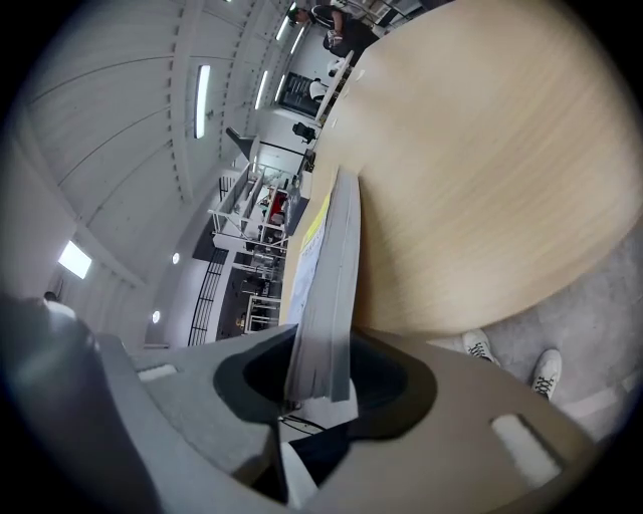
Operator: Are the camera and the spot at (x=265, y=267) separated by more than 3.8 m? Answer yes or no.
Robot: yes
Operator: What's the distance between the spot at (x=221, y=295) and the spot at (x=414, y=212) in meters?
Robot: 8.65
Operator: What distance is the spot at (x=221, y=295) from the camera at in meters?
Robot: 6.61
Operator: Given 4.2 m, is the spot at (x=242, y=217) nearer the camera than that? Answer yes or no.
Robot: yes
